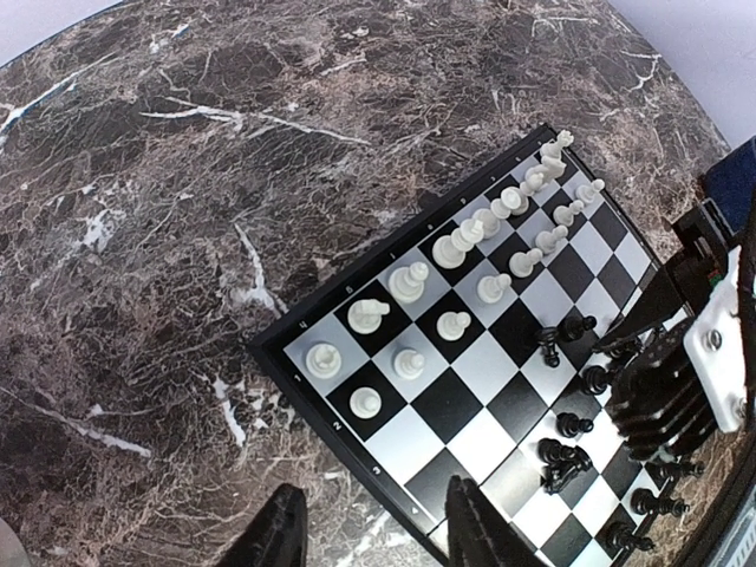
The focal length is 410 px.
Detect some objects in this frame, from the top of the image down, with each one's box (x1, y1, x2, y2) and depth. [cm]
chessboard: [253, 125, 670, 567], 21.3 cm
white chess piece: [576, 178, 605, 204], 26.6 cm
white chess piece: [553, 201, 585, 227], 25.6 cm
white chess piece: [472, 208, 501, 240], 23.8 cm
white chess piece: [432, 219, 484, 269], 22.6 cm
white chess piece: [535, 224, 568, 255], 24.5 cm
white chess piece: [509, 248, 543, 278], 23.7 cm
white chess piece: [389, 261, 429, 304], 21.4 cm
white chess piece: [477, 274, 511, 304], 22.9 cm
white chess piece: [347, 299, 390, 334], 19.8 cm
white chess piece: [437, 312, 471, 341], 21.7 cm
black chess piece: [558, 315, 598, 343], 23.3 cm
black chess piece: [535, 327, 560, 367], 22.2 cm
white chess piece: [305, 343, 341, 379], 20.0 cm
white chess piece: [393, 348, 425, 380], 20.4 cm
white chess piece: [350, 387, 382, 419], 20.0 cm
black chess piece: [556, 412, 594, 438], 21.3 cm
black chess piece: [631, 489, 690, 517], 20.4 cm
black chess piece: [607, 522, 654, 552], 19.5 cm

